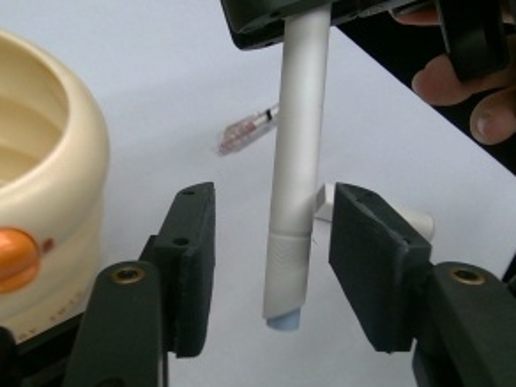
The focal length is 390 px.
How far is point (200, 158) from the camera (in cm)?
26.9
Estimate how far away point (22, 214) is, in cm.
10.4
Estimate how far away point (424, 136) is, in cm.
40.3
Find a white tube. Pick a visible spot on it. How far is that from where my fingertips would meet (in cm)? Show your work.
Where the fingertips would meet: pixel (281, 219), depth ≈ 11.2 cm
White tube: pixel (306, 30), depth ≈ 10.1 cm
Forward = object depth - fingertip depth = 10.1 - 11.2 = -1.1 cm
Right of the fingertips ≈ 0.6 cm
Down from the fingertips ≈ -5.0 cm
Total distance = sqrt(forward^2 + right^2 + down^2) = sqrt((-1.1)^2 + 0.6^2 + (-5.0)^2) = 5.2 cm
